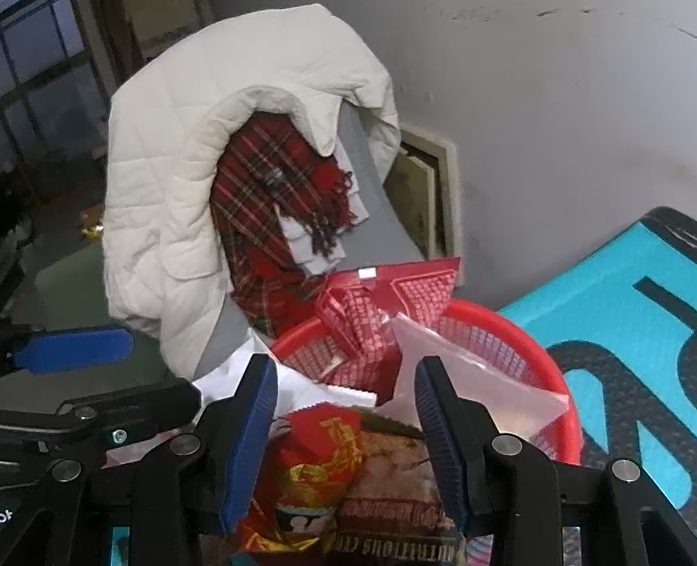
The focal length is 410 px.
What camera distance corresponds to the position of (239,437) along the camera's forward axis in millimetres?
84

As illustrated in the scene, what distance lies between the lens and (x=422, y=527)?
4.25 inches

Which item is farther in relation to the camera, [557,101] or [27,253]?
[27,253]

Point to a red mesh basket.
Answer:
(556, 383)

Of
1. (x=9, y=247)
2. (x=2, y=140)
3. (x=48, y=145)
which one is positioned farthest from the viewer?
(x=48, y=145)

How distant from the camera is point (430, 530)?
10.7cm

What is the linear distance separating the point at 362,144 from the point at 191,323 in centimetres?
44.2

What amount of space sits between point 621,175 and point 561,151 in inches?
4.09

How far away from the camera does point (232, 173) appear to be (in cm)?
64.6

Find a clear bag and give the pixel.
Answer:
(461,370)

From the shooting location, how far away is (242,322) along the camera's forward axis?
2.366 ft

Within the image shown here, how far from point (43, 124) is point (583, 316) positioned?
15.028 feet

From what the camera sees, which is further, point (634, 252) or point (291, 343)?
point (634, 252)

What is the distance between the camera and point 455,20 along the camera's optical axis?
55.7 cm

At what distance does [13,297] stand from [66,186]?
1.70 meters

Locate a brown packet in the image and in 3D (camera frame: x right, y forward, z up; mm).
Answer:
(394,524), at (14, 111, -75)

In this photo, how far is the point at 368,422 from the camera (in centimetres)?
15.2

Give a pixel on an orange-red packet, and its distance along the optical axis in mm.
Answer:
(314, 464), 129 mm

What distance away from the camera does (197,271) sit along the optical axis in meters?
0.64

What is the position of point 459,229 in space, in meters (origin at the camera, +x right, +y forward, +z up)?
(0.241, 0.866, 0.115)

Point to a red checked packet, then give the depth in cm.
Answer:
[374, 318], 19.6 cm

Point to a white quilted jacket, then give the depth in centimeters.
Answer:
(167, 175), 60.3 centimeters

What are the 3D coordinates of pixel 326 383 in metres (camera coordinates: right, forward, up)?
(-0.010, 0.190, -0.047)
